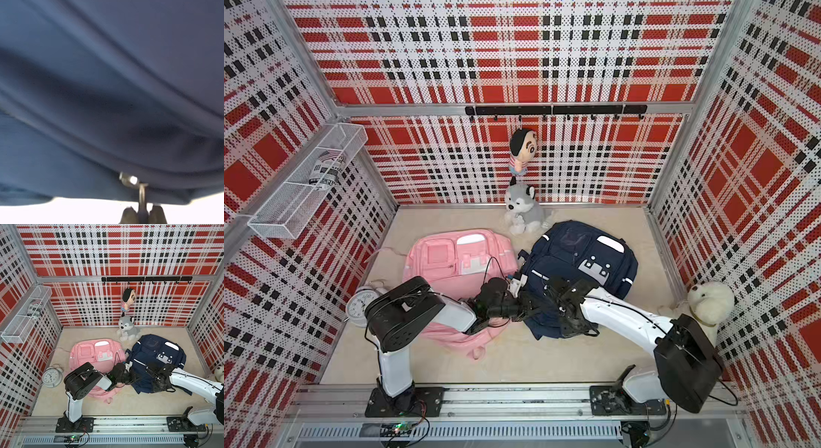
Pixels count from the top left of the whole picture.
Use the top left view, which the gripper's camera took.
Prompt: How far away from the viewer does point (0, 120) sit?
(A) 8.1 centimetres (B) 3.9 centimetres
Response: (A)

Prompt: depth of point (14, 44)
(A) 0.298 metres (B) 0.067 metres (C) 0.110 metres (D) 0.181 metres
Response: (B)

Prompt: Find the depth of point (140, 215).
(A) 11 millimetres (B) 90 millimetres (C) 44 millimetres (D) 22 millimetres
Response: (B)

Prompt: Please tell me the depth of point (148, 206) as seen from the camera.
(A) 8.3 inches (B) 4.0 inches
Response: (B)

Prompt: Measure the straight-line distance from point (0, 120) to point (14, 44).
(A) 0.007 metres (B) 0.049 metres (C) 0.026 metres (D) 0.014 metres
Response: (C)

